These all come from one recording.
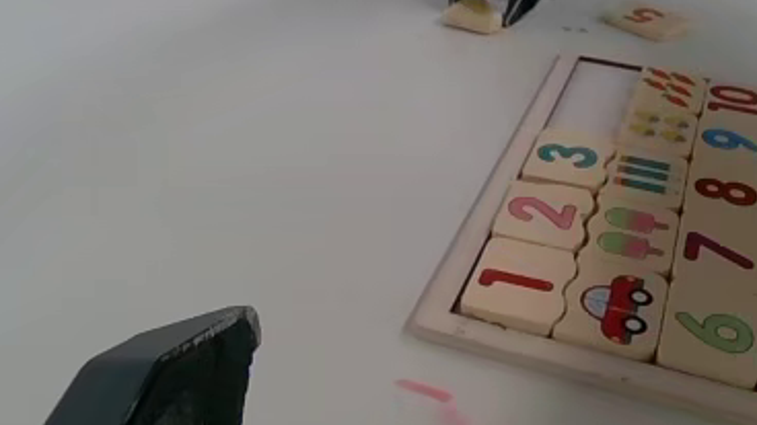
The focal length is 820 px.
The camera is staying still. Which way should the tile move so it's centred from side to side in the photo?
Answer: Left.
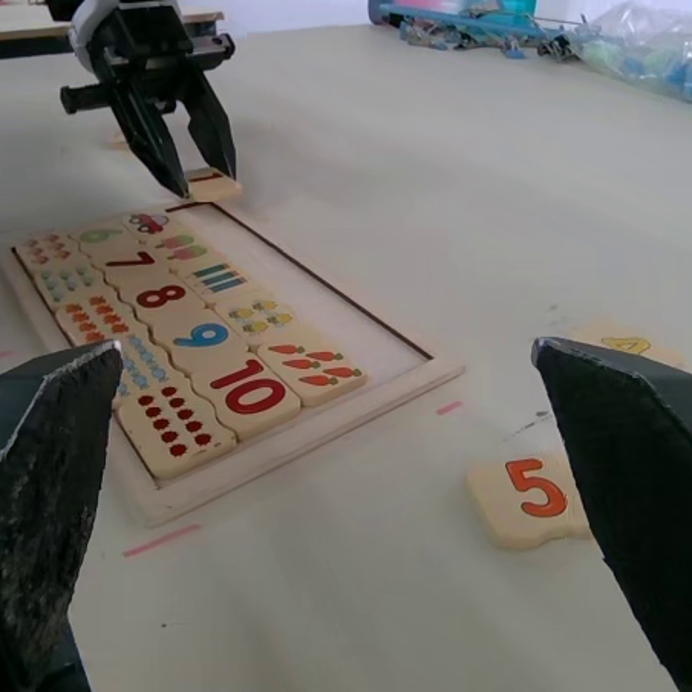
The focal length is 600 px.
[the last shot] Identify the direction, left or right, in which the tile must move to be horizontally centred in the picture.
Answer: Right.
